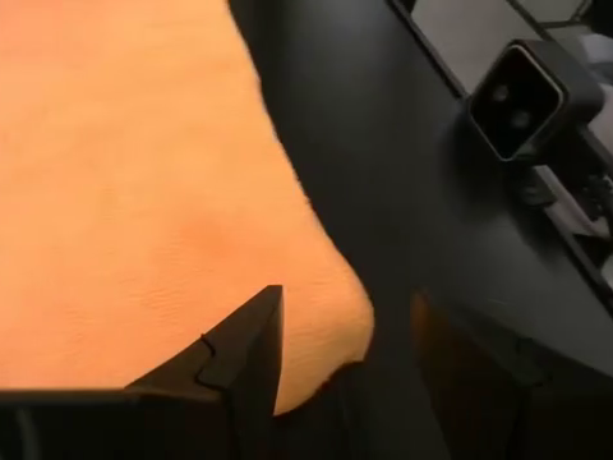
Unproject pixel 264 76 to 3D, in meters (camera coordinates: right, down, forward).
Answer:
(-0.021, -0.079, 0.213)

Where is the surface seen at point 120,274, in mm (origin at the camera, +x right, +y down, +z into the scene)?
(-63, 15, 140)

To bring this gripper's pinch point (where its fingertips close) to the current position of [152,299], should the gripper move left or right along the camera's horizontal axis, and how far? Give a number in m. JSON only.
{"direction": "left", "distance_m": 0.062}

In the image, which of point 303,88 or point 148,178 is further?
point 303,88

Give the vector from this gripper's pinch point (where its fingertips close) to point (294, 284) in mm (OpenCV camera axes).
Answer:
(-16, -1, 34)

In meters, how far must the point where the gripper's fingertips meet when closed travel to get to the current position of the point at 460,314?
0.032

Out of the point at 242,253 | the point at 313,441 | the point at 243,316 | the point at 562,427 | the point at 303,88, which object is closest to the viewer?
the point at 562,427

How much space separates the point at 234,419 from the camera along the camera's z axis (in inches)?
2.42

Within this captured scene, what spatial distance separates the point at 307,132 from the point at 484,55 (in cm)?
194.8

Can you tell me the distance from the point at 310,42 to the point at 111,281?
0.567ft

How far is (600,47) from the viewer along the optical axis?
75.0 centimetres

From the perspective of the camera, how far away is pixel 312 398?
0.412 feet

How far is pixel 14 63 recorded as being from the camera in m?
0.190

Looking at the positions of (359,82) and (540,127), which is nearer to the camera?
(540,127)

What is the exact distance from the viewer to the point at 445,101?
22.2 cm

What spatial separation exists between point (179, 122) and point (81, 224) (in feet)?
0.205

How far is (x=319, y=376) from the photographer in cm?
12.9

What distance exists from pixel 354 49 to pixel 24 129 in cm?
17.2

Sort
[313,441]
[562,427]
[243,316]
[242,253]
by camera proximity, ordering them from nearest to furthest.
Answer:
[562,427] < [243,316] < [313,441] < [242,253]

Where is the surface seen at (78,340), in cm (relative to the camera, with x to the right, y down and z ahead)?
(-7.0, 3.4, 12.6)

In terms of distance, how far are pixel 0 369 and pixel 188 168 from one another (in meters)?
0.092

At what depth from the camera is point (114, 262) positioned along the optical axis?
5.60 inches

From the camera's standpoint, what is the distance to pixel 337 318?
0.137 metres

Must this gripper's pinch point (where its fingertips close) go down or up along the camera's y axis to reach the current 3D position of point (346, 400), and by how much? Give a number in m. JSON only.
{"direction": "down", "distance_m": 0.032}

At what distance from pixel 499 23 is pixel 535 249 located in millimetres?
2250

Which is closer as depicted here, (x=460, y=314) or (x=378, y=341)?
(x=460, y=314)

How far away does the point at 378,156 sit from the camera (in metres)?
0.192
